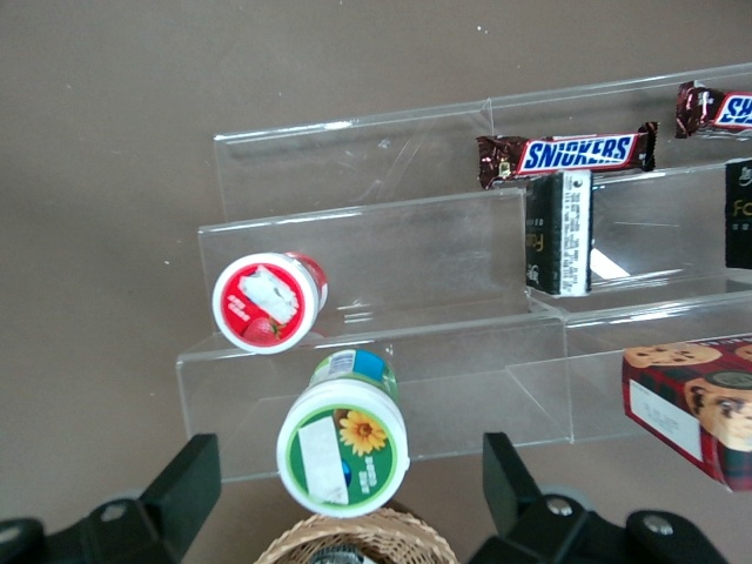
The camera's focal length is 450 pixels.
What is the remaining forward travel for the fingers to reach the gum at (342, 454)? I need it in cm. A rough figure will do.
3

